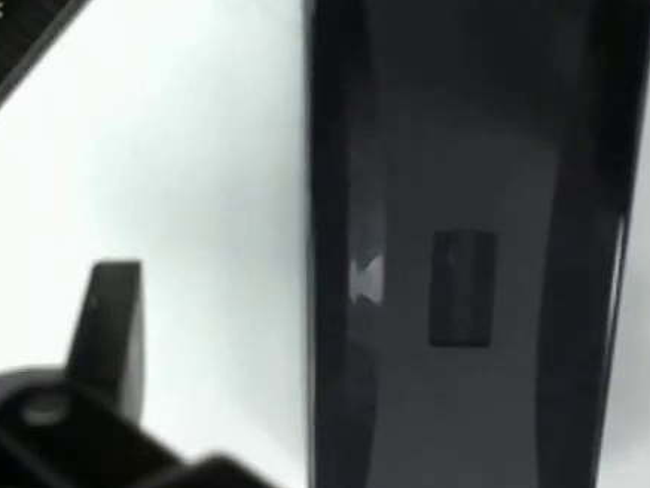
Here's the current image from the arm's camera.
the black duster at pixel x=473, y=131 camera range ... 16.0 centimeters
depth reading for the white table at pixel x=174, y=131 ... 18.5 centimeters
the spot at x=262, y=247 camera range ... 19.5 centimeters
measured depth of the spot at x=339, y=42 ... 15.4 centimeters
the spot at x=327, y=255 depth (from camera) ... 17.1 centimeters
the white table at pixel x=174, y=131 → the black duster at pixel x=473, y=131 length ... 5.3 centimeters
range to the spot at x=433, y=0 ... 15.0 centimeters
depth at the spot at x=507, y=396 ... 18.3 centimeters
